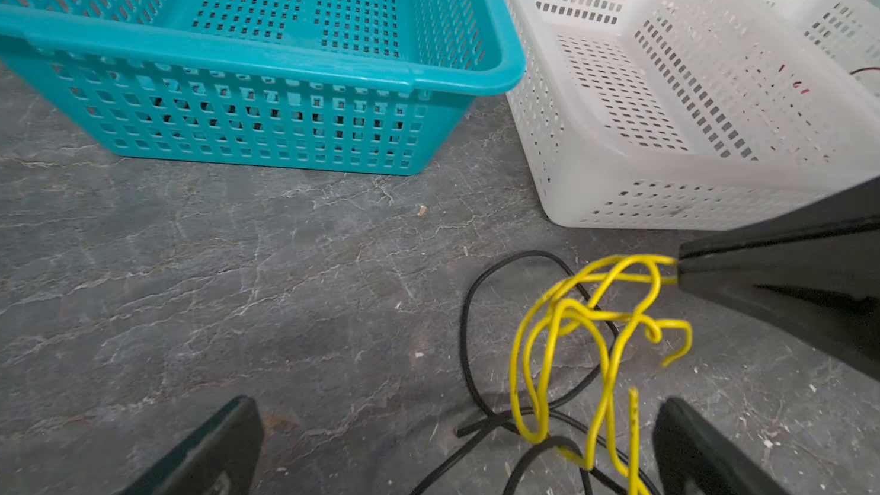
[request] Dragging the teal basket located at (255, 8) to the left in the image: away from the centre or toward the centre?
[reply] away from the centre
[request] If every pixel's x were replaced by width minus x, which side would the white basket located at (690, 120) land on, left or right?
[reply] left
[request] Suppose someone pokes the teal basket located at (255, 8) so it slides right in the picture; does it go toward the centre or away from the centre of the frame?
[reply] toward the centre
